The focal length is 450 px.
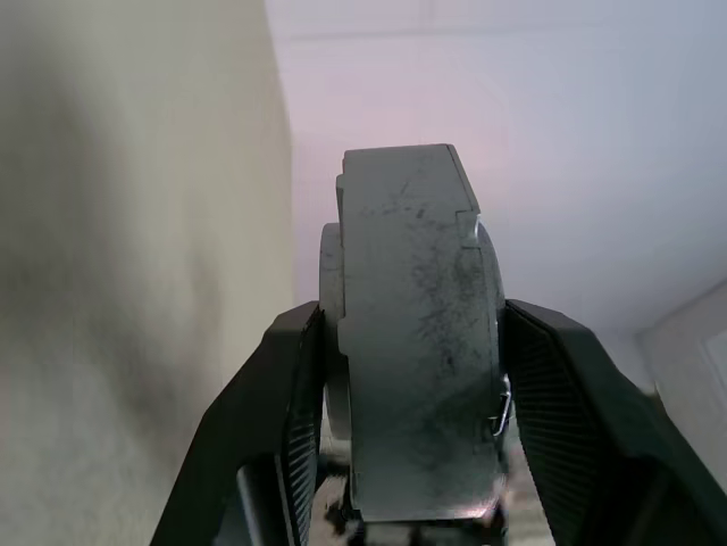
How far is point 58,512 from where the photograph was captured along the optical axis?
13.0cm

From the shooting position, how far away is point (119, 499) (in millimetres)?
164

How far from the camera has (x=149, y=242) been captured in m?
0.21

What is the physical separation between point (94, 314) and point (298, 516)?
12.7 cm

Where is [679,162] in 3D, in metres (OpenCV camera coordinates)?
(0.635, -0.228, 0.897)

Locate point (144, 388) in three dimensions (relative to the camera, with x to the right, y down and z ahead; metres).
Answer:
(-0.096, 0.049, 0.193)

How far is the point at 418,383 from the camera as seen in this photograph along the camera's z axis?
84mm

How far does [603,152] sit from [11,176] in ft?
3.12

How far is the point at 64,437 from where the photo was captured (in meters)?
0.14

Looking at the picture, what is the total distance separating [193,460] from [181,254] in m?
0.21

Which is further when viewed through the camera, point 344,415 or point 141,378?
point 141,378

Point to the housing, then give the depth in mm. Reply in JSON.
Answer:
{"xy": [415, 340], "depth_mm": 84}

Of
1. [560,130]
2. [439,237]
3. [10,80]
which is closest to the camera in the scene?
[439,237]

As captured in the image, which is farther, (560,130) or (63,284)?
(560,130)

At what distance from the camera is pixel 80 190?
15.6 centimetres

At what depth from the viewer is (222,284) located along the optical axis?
329 mm

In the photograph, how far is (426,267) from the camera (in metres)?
0.09

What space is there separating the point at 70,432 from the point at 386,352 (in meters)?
0.12
